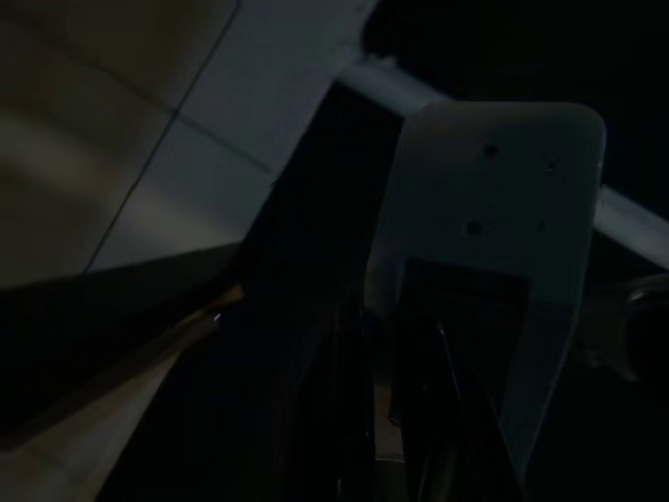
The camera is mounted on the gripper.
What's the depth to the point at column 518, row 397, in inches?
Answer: Roughly 3.8 in
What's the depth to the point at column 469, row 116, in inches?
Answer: Roughly 4.4 in
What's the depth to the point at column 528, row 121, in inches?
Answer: Roughly 4.1 in
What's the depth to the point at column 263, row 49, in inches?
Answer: Roughly 25.6 in
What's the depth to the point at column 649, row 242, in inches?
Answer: Roughly 26.3 in
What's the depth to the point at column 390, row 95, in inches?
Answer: Roughly 25.4 in
